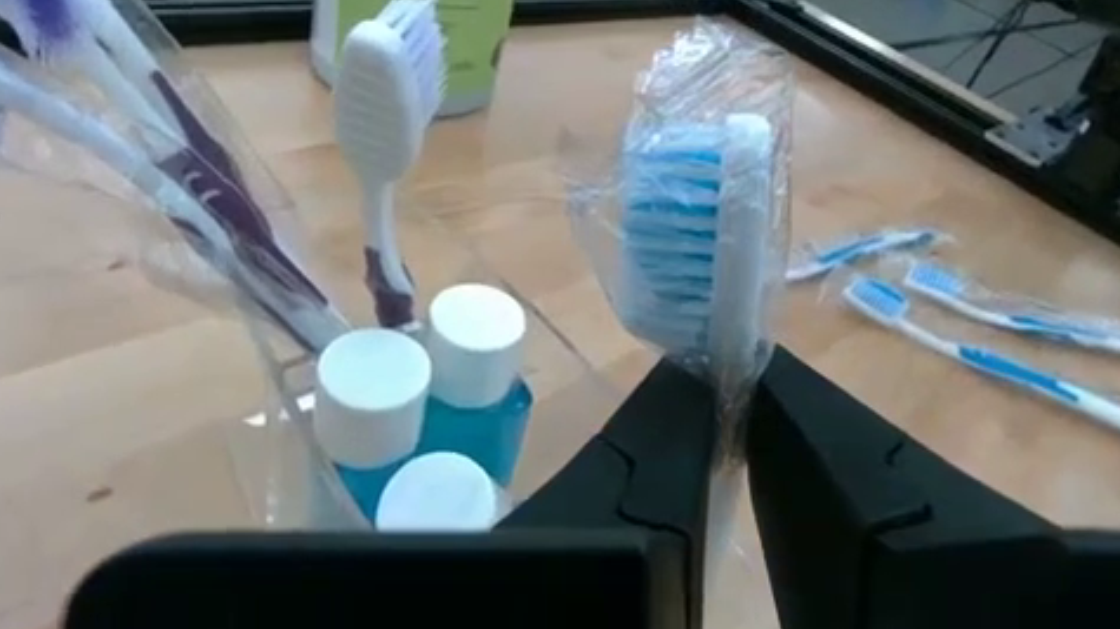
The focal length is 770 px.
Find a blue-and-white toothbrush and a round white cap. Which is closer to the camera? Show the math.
Blue-and-white toothbrush: at (932, 281), depth ≈ 44.6 cm
Round white cap: at (371, 366), depth ≈ 15.5 cm
Comparison: 15.5 < 44.6
Answer: round white cap
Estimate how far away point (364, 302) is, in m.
0.30
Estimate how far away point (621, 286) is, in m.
0.10
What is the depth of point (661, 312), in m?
0.10
